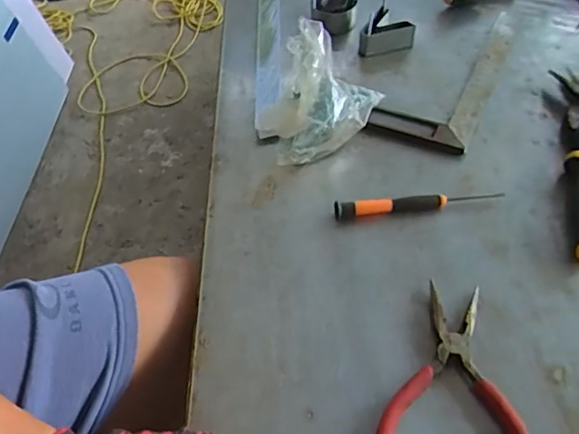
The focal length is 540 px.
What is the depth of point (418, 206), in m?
0.462
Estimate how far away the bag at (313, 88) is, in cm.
51.5
